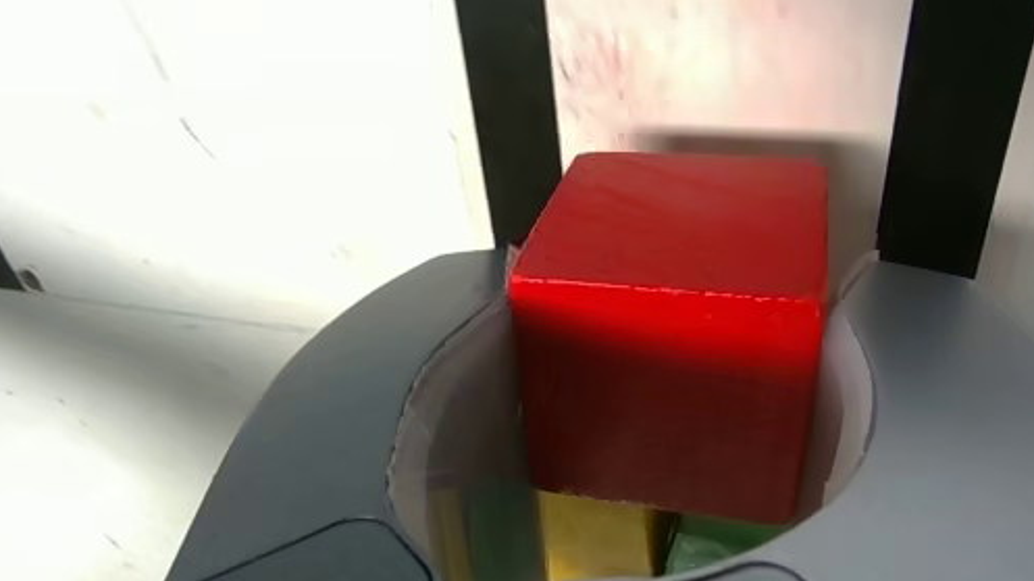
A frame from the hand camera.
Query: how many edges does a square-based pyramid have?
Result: eight
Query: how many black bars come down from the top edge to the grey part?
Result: two
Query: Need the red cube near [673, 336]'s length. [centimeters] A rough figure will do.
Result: Roughly 6 cm
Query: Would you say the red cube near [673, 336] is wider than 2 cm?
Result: Yes
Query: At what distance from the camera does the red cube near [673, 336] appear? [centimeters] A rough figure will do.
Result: Roughly 10 cm
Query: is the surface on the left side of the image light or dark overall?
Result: light, mostly white
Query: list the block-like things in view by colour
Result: red cube, yellow block, green block
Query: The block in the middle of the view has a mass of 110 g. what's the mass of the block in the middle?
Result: The block in the middle has a mass of 110 g.
